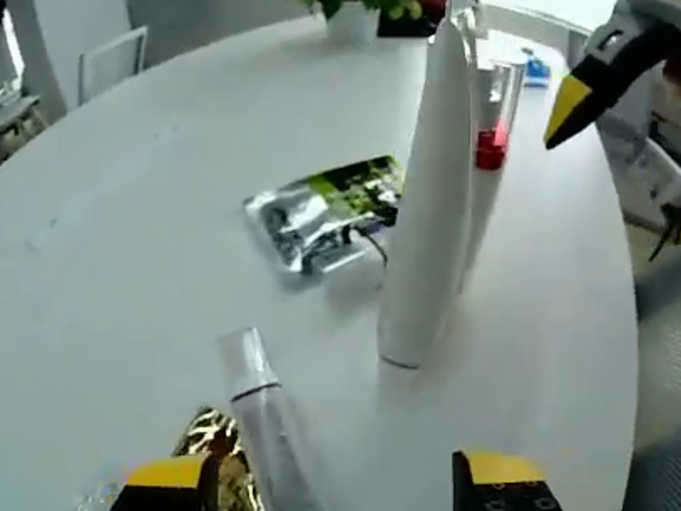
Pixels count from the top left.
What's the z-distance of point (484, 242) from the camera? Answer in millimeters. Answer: 271
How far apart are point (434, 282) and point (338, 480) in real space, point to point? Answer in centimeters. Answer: 11.4
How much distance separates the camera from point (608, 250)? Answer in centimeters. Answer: 27.0
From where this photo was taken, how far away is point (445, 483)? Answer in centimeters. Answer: 14.8
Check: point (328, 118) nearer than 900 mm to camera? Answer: Yes.
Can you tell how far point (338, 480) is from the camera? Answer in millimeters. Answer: 152
